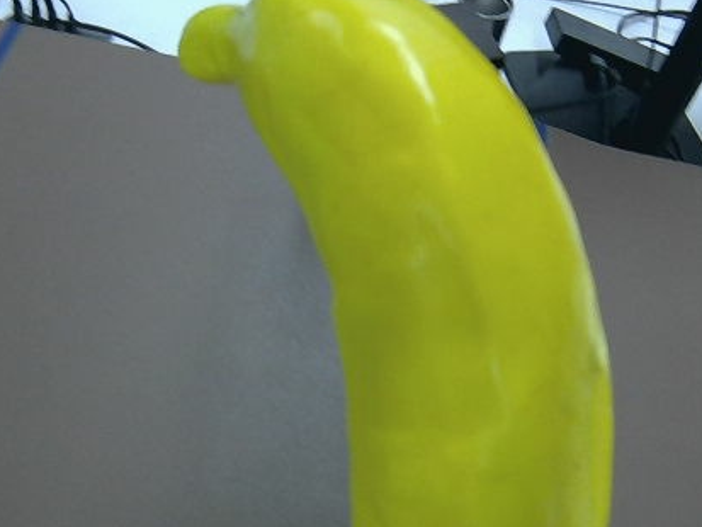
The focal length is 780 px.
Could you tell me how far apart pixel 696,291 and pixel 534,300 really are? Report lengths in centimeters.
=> About 50.4 centimetres apart.
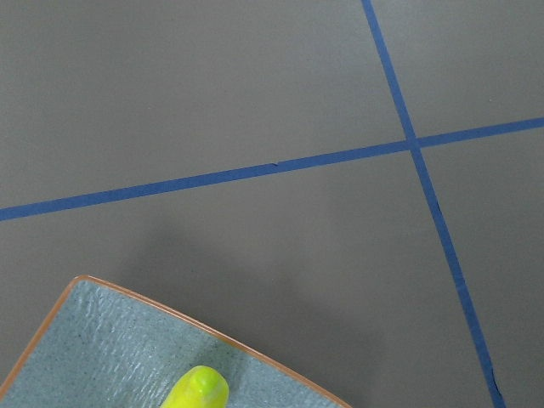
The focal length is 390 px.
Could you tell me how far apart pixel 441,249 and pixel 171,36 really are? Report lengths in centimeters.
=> About 32.1 centimetres apart.
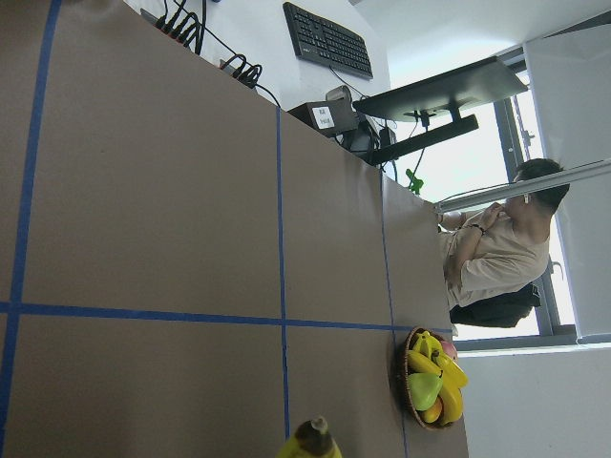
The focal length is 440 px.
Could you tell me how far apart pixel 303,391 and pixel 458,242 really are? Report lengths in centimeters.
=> About 155.8 centimetres apart.
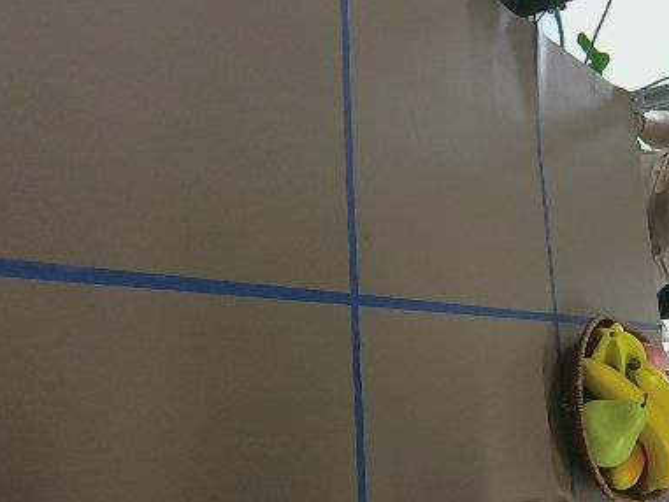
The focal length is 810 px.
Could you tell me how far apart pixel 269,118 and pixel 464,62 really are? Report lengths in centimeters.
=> About 35.0 centimetres apart.
